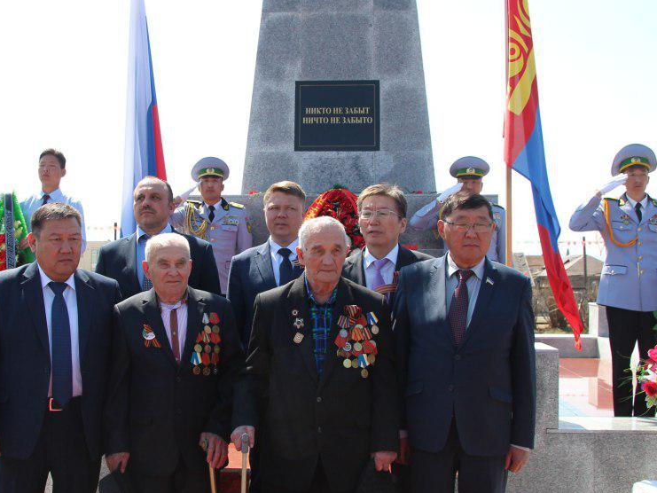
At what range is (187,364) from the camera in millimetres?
2867

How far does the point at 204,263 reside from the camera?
11.7 ft

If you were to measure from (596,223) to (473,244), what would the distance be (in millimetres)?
2556

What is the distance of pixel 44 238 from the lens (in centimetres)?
288

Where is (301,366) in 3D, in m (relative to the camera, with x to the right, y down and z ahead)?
(-0.10, 0.43, 2.78)

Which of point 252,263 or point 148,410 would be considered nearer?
point 148,410

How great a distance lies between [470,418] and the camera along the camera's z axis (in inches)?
113

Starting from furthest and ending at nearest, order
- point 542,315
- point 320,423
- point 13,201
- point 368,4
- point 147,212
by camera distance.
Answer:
point 542,315, point 368,4, point 13,201, point 147,212, point 320,423

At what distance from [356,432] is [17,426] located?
125cm

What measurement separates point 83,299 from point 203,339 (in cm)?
51

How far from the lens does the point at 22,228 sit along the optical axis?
4895mm

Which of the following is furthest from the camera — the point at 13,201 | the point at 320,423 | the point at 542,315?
the point at 542,315

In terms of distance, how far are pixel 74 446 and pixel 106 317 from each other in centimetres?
50

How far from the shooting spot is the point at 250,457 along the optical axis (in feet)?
10.3

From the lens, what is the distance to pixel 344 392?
2.78 m

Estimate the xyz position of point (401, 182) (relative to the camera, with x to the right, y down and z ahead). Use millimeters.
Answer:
(613, -550, 6676)

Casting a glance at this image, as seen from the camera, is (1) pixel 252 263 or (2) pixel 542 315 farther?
(2) pixel 542 315

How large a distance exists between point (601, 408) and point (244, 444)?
14.4ft

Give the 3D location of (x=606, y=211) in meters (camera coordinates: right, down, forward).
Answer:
(1.81, -0.23, 5.24)

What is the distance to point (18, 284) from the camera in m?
2.91

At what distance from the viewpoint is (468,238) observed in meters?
2.96

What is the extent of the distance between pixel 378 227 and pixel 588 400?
3.96 m
